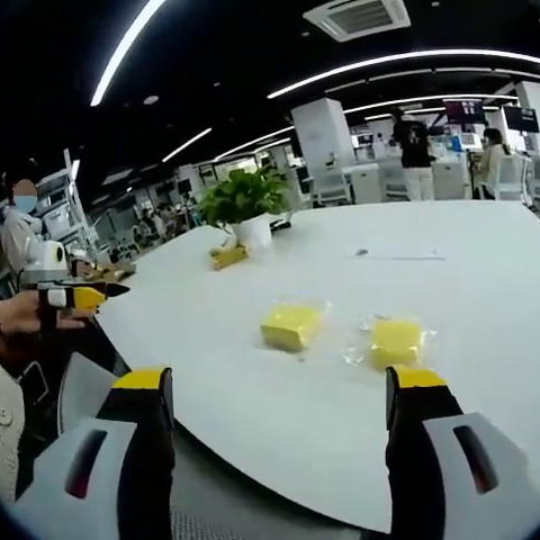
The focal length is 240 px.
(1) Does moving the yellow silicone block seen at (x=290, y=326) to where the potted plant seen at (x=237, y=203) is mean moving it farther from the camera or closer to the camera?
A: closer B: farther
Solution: B
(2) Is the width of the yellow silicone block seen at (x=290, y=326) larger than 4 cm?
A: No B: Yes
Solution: B
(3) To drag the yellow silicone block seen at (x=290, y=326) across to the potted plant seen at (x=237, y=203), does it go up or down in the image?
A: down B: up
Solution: B
